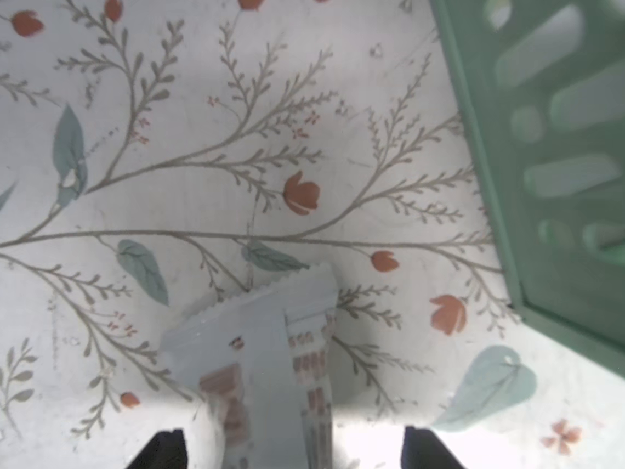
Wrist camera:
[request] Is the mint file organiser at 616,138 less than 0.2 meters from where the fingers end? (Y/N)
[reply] Y
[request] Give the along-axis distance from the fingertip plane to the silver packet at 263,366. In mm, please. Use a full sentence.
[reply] To be level with the silver packet at 263,366, the gripper must still advance 7 millimeters.
